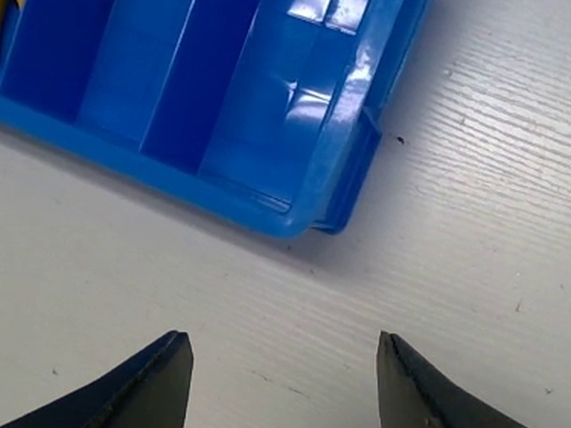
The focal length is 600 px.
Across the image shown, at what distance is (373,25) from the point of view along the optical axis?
22.2 centimetres

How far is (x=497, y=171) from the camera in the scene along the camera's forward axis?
0.28m

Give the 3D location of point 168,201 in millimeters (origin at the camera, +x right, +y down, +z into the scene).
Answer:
(-64, -6, 335)

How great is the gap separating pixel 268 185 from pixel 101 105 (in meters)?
0.11

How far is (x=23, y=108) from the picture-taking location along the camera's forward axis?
0.860 feet

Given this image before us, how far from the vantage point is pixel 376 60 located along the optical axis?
0.22 meters

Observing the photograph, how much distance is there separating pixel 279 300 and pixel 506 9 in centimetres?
17.8

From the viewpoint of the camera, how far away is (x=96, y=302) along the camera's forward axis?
1.135ft

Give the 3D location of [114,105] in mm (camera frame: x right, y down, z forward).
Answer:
(-95, -59, 344)

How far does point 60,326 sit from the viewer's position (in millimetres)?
353

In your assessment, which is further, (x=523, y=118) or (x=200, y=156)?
(x=200, y=156)

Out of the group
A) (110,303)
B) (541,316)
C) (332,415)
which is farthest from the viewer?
(110,303)

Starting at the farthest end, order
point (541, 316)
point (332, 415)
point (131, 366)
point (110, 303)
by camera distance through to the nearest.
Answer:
point (110, 303)
point (332, 415)
point (541, 316)
point (131, 366)

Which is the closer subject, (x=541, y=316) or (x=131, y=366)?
(x=131, y=366)

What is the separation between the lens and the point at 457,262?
0.28m

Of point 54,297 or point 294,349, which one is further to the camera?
point 54,297

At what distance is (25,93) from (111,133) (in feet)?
0.16

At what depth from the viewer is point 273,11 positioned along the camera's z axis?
0.32m

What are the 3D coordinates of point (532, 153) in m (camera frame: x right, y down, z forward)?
(0.115, -0.028, 0.276)

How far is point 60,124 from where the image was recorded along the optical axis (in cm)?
25.5

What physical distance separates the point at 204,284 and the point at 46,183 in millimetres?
117

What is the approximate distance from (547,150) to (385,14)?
0.357 feet

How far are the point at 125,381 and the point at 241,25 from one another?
240mm
